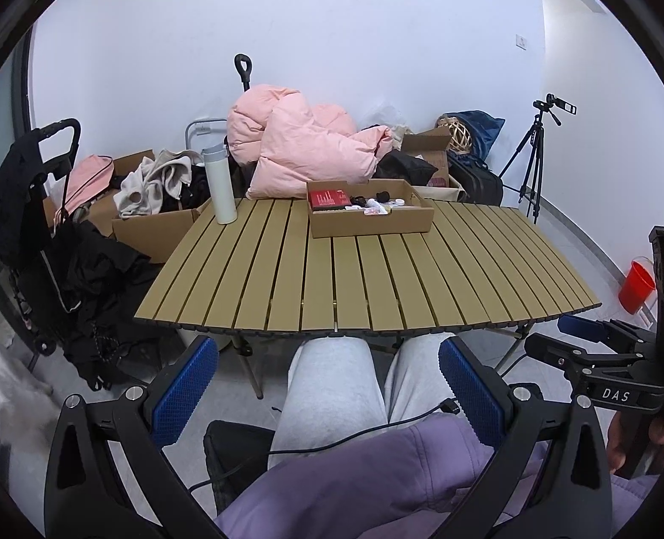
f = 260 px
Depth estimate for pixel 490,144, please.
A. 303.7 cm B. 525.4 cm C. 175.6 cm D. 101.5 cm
D
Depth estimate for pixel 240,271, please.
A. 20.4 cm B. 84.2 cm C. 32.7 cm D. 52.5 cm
D
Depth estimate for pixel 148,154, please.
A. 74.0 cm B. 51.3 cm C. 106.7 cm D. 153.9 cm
C
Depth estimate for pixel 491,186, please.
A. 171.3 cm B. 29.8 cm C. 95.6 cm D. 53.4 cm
C
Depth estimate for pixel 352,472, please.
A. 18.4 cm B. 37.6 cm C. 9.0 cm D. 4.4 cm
A
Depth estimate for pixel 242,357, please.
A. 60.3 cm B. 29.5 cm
A
